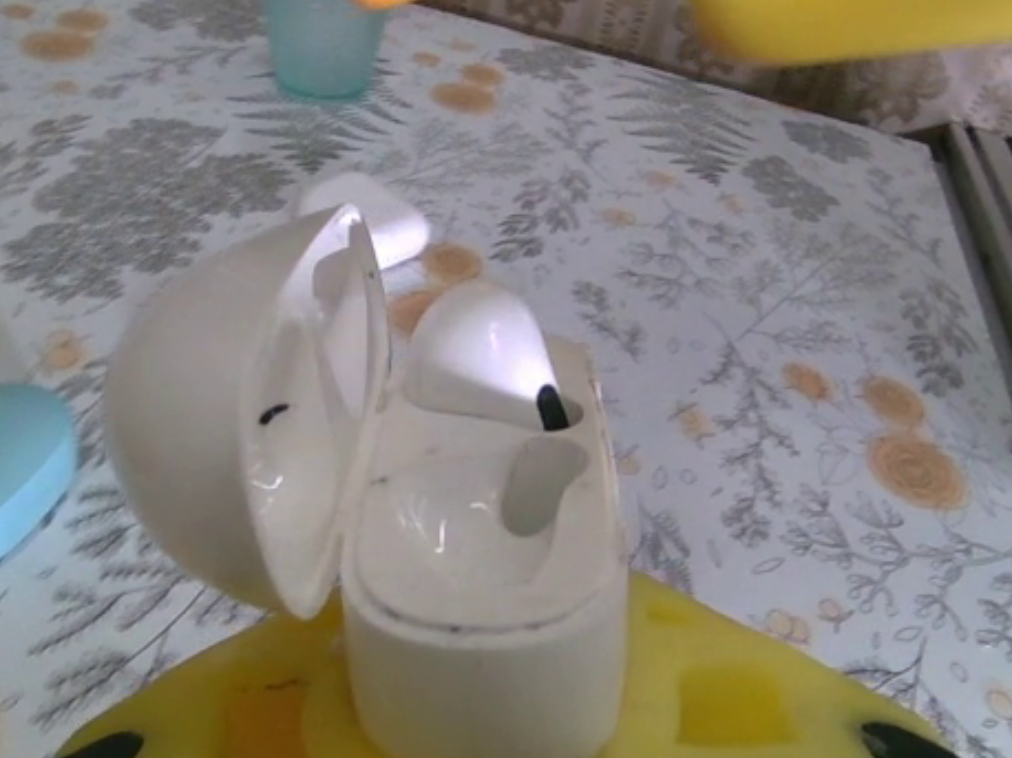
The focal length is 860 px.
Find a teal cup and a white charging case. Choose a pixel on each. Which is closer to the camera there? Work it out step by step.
Teal cup: at (323, 36), depth ≈ 46.4 cm
White charging case: at (288, 462), depth ≈ 6.3 cm
Depths: 6.3 < 46.4
Answer: white charging case
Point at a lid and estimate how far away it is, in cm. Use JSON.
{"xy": [248, 374], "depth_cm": 5.9}
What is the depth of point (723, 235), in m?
0.455
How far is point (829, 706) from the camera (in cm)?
6.4
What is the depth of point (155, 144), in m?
0.431
